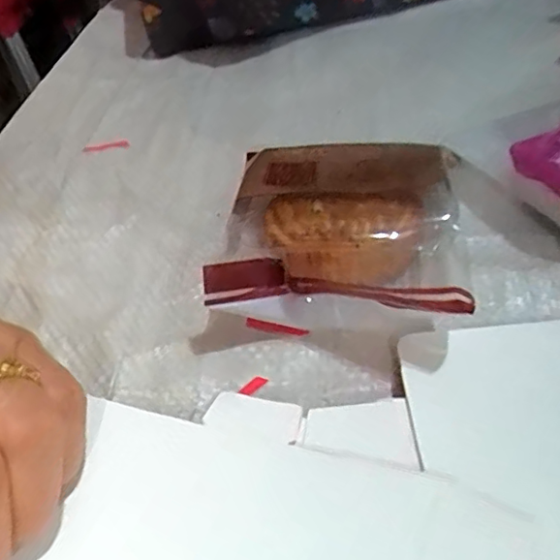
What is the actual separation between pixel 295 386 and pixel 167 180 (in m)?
0.16

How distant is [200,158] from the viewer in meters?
0.34

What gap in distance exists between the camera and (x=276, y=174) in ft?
0.87

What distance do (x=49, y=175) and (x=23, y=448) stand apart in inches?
8.48

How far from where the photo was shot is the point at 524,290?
23.1 cm

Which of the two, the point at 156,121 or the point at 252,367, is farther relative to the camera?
the point at 156,121

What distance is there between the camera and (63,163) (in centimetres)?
34.1

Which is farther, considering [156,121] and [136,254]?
[156,121]

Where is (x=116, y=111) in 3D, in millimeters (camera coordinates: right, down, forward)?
(-105, -108, 383)

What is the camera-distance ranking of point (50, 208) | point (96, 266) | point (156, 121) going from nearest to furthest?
point (96, 266) < point (50, 208) < point (156, 121)

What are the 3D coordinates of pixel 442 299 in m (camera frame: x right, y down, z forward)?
(0.054, 0.007, 0.197)

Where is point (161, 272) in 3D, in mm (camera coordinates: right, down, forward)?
(-55, -3, 276)

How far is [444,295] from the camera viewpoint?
0.642 feet

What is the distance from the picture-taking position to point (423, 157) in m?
0.26

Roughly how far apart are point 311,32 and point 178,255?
24.1 cm

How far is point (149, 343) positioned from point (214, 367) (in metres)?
0.03

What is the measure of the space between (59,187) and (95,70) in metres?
0.15

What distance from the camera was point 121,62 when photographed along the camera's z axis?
17.69 inches

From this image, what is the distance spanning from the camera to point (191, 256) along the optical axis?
278mm

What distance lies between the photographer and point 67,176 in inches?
13.03

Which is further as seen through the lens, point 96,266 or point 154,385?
point 96,266

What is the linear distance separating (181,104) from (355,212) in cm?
20.2

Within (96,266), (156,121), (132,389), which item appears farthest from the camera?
(156,121)
